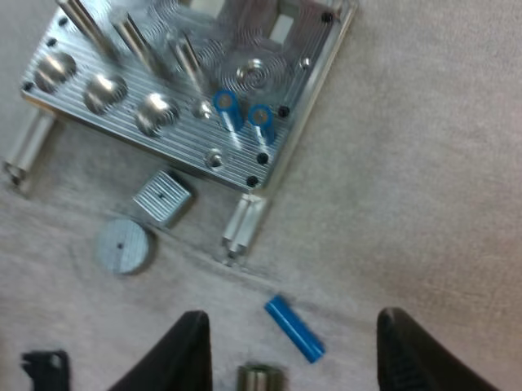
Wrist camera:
The blue cylinder at (311, 346) sits 17.1 inches from the camera.
The picture puts the round ribbed disc at a depth of 17.8 inches.
The physical width of the round ribbed disc comes out to 2.0 inches.
